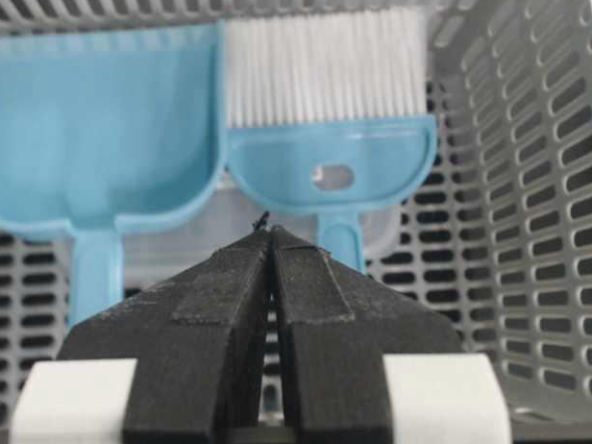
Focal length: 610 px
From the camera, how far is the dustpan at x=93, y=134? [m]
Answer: 0.372 m
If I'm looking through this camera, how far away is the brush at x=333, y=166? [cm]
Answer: 36.7 cm
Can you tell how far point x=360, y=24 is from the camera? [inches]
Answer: 15.4 in
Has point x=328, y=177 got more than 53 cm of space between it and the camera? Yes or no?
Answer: No
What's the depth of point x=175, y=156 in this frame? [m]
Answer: 0.367 m
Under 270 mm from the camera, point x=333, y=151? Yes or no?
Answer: No
